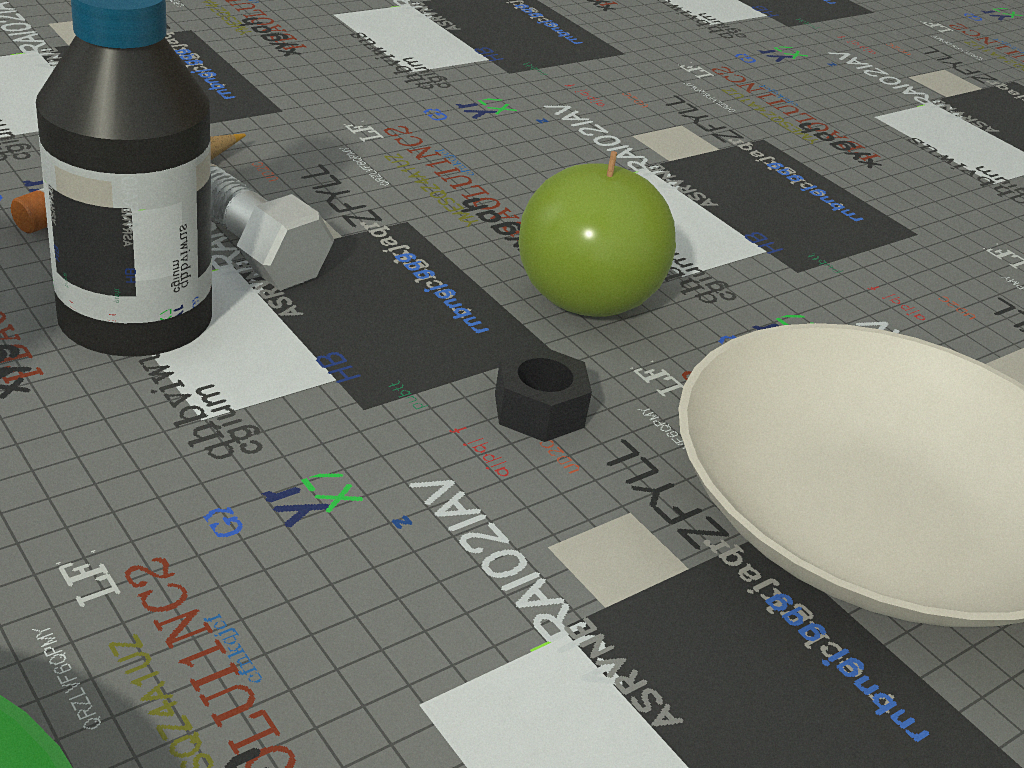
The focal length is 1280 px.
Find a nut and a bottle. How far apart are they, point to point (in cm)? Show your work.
Nut: pixel (540, 406), depth ≈ 45.6 cm
Bottle: pixel (127, 183), depth ≈ 43.0 cm
Gap across the image ≈ 15.9 cm
Depth gap = 45.6 - 43.0 = 2.6 cm
Straight-line distance = sqrt(gap across the image^2 + depth gap^2) = sqrt(15.9^2 + 2.6^2) = 16.1 cm
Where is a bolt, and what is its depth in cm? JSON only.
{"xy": [271, 231], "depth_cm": 50.4}
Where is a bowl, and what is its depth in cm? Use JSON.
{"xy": [868, 467], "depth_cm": 47.0}
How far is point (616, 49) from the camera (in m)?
0.777
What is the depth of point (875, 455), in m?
0.477
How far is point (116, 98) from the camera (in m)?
0.419
